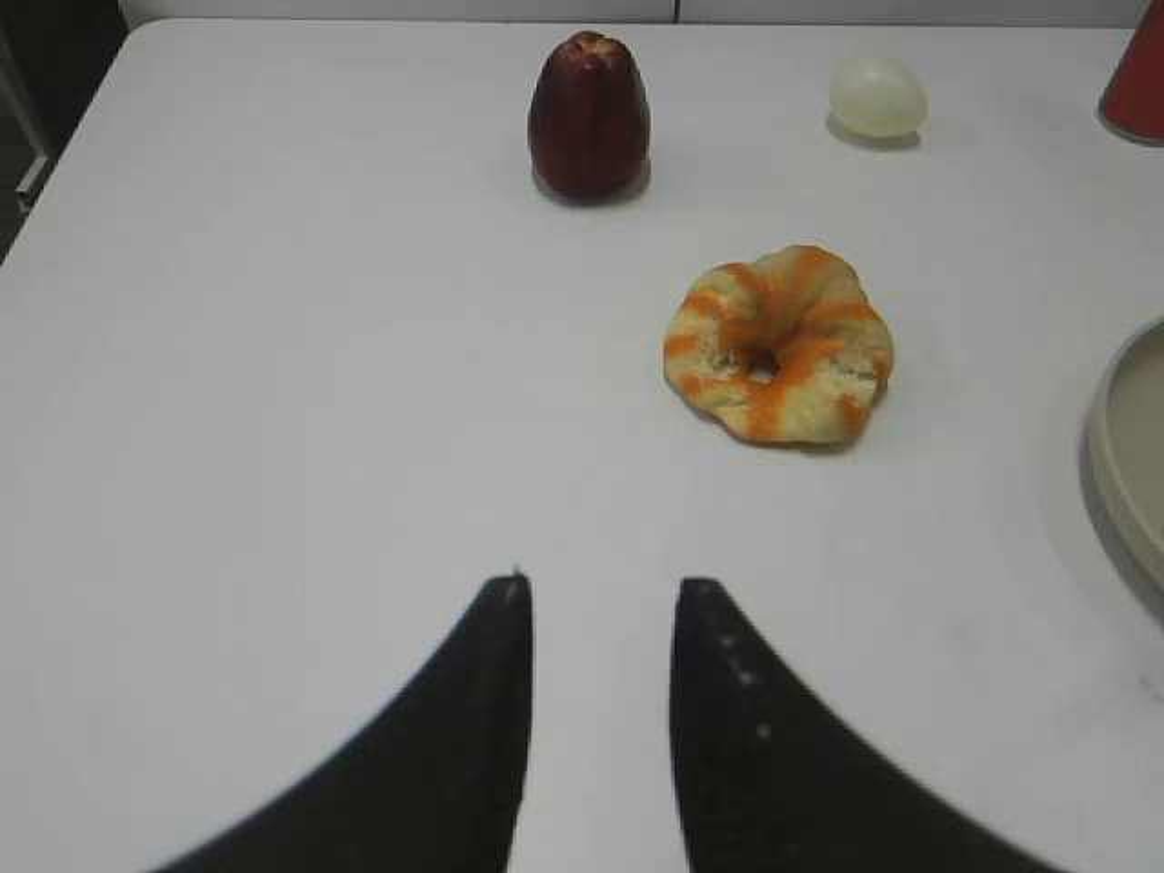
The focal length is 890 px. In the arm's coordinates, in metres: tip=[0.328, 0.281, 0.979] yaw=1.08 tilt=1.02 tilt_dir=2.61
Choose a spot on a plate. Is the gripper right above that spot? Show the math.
Plate: pixel (1132, 457)
Going straight down, the gripper lands: below the picture
Gap right in the picture ≈ 0.240 m
Gap up in the picture ≈ 0.171 m
Picture right, in the arm's axes = (cos(yaw), sin(yaw)) = (cos(1.08), sin(1.08)) = (0.471, 0.882)
Picture up, in the arm's axes = (-sin(yaw), cos(yaw)) = (-0.882, 0.471)
Move = gap right × picture right + gap up × picture up = 0.240 × (0.471, 0.882) + 0.171 × (-0.882, 0.471) = (-0.038, 0.292) m
New position = tip + move = (0.328, 0.281) + (-0.038, 0.292) = (0.290, 0.573) m
Distance to move = √((-0.038)² + 0.292²) = 0.294 m
Lined up (within 0.02 m)? 0.294 ≥ 0.02, so no
